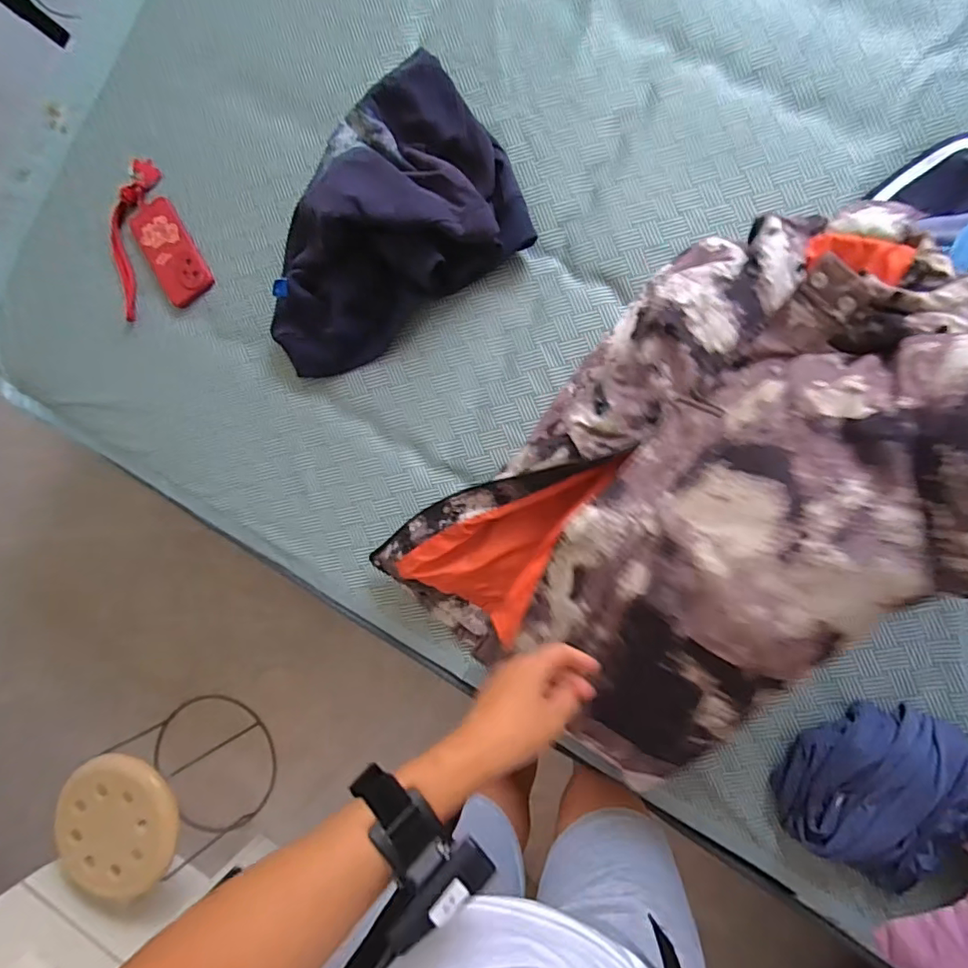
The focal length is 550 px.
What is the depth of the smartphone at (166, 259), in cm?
85.6
